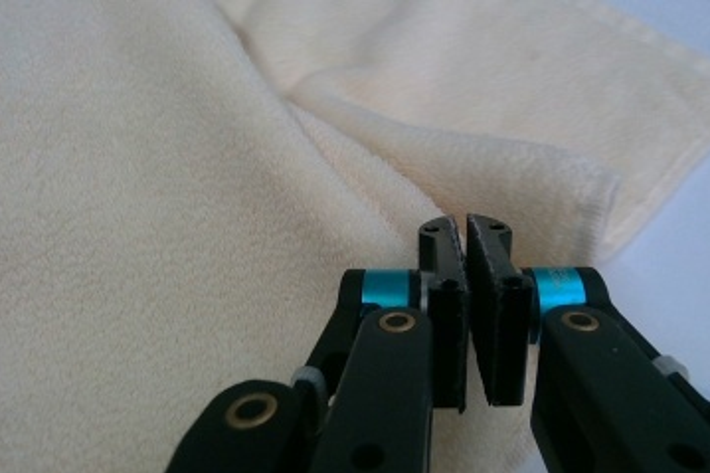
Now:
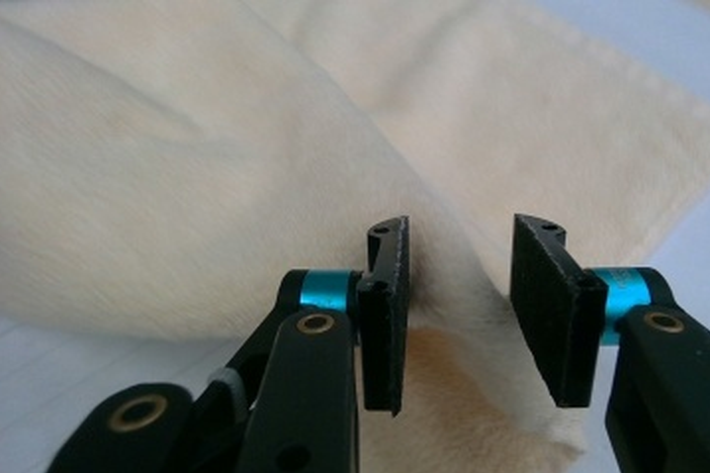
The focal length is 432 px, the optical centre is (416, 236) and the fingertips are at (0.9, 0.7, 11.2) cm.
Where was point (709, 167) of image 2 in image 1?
out of view
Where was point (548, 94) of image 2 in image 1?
[537, 49]
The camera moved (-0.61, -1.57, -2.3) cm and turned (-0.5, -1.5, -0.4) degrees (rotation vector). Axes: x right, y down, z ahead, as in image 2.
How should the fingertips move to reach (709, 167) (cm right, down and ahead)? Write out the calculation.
Same point in image 1: out of view, so can't triangulate
Depth by eye ≈ 19.5 cm
Right of the camera ≈ 13.4 cm
Down from the camera ≈ -3.2 cm
From the fingertips = (right, down, depth) - fingertips = (13.4, -3.2, 19.5) - (0.9, 0.7, 11.2) = (12.5, -3.9, 8.3) cm
Is that point where the fingertips would close? no
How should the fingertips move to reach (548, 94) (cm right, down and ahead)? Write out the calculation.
Same point in image 1: (537, 49)
Lens distortion: small
With the camera's turn undone = (537, 49) rotated by (0.5, 1.5, 0.4) degrees = (551, 44)
Disparity in y = 44 - 94 = -50 px
Pixels from centre = 44 - 236 = -192 px
Depth = (focal length × move down - pixels from centre × move ahead) / disparity = (432 × (-1.57) - (-192) × (-2.3)) / (-50) = (-678.24 - 441.6) / (-50) = -1119.84 / (-50) = 22.4 cm
Right of the camera = (x - centre x) × depth / focal length = (548 - 416) × 22.4 / 432 = 6.8 cm
Down from the camera = (y - centre y) × depth / focal length = (94 - 236) × 22.4 / 432 = -7.4 cm
From the fingertips = (right, down, depth) - fingertips = (6.8, -7.4, 22.4) - (0.9, 0.7, 11.2) = (5.9, -8.1, 11.2) cm
Is that point where the fingertips would close? no
